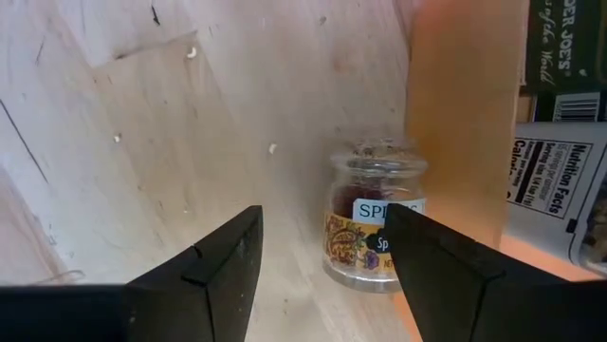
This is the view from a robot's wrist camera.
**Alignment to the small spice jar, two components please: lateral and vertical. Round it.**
2 cm to the right, then 2 cm up

